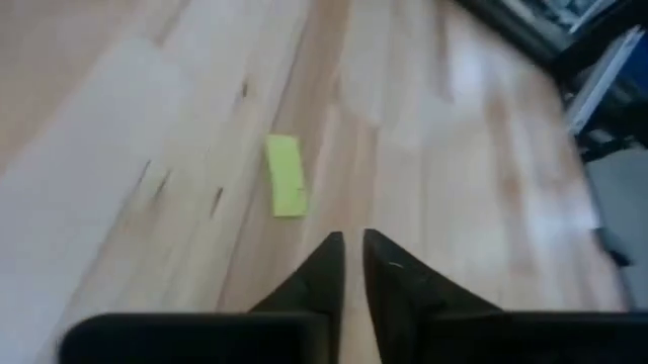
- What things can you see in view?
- A small yellow-green rectangular piece, a wooden surface, black gripper fingers, and blurry dark and grey items at the right edge
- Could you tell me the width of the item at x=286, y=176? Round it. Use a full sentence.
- The item at x=286, y=176 is approximately 2 centimetres in width.
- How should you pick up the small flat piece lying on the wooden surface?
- Line up your fingers across its narrow sides, lower to just above the wood, and close gently.
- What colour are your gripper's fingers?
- Black
